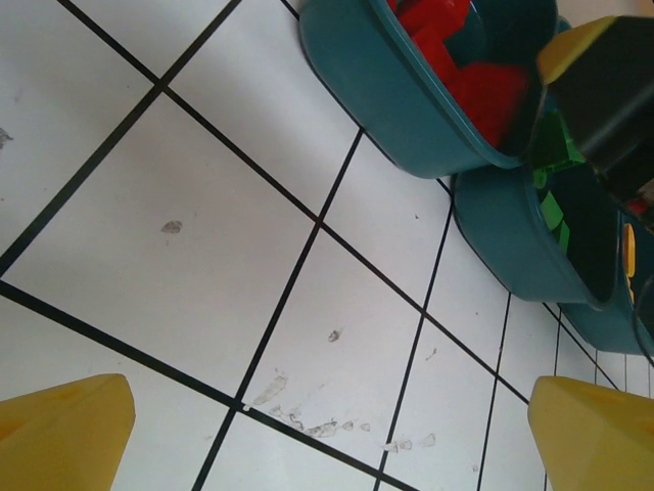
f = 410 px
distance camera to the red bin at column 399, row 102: 215mm
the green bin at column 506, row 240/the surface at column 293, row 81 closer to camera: the surface at column 293, row 81
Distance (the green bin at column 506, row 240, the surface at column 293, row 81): 178mm
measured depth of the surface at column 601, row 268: 341mm
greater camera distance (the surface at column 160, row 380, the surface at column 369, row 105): the surface at column 369, row 105
